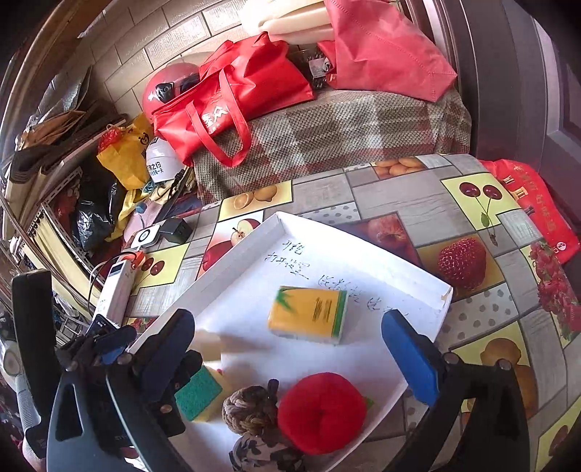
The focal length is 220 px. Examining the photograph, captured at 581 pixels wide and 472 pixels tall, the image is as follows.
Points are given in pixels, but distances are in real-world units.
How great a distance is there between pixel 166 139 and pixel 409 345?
2.061 ft

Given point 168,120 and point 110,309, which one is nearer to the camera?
point 110,309

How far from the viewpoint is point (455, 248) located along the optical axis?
0.713 feet

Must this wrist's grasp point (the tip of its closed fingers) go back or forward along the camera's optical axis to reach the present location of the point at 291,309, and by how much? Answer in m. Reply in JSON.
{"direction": "forward", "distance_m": 0.079}

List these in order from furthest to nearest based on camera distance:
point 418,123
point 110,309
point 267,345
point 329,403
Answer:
point 418,123 > point 110,309 > point 267,345 > point 329,403

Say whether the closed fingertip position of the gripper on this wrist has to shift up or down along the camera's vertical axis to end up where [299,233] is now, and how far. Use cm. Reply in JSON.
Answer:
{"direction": "up", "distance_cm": 5.4}

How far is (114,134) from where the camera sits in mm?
507

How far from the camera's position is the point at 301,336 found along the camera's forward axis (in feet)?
0.643

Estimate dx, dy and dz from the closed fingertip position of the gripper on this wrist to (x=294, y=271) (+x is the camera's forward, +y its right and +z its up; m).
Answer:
(0.147, 0.007, 0.006)

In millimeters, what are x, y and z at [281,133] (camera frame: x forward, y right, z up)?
(460, -14, 254)

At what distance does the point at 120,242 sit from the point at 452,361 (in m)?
1.238

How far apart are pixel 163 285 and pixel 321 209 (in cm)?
29.7

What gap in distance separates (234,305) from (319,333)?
4.98 inches

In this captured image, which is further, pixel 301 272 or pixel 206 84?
pixel 206 84

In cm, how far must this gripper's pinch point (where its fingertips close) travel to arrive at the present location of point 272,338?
11.3

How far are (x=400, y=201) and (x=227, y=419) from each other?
1.141ft

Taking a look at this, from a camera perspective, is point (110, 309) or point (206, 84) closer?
point (110, 309)

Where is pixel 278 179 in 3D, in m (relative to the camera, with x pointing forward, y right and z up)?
(0.547, -0.024, 0.168)

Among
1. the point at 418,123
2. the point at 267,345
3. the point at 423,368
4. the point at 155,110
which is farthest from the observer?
the point at 155,110

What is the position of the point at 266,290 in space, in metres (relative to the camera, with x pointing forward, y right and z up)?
(0.270, -0.026, -0.054)

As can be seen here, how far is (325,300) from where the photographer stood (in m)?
0.205

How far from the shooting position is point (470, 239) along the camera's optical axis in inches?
8.48

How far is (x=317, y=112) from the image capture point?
411mm

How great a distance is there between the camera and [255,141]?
1.574 ft

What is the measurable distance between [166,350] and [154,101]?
698 mm

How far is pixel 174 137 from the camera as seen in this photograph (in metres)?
0.454

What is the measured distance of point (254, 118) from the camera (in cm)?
45.0
